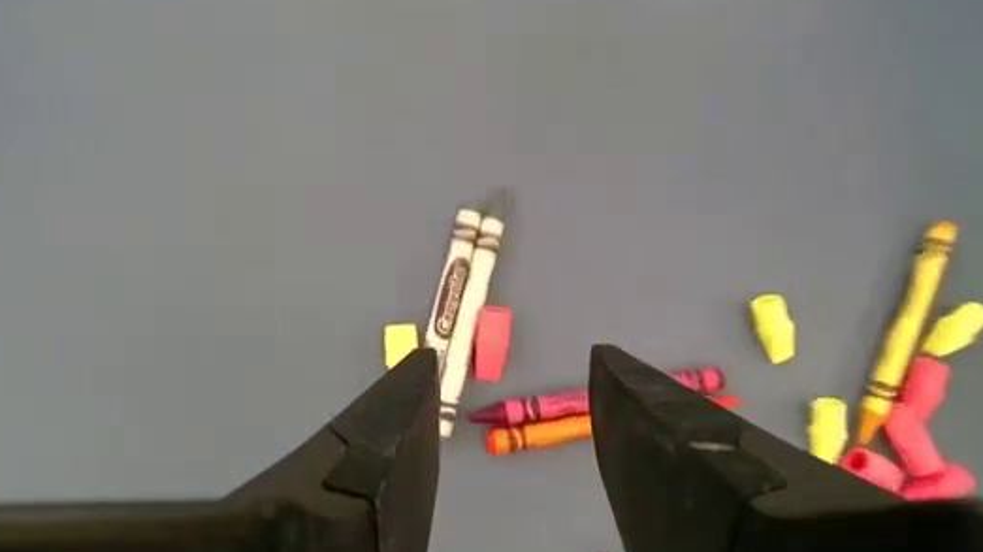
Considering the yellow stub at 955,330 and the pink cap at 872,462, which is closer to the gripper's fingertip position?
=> the pink cap
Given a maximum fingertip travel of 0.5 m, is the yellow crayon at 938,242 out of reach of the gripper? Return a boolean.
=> false
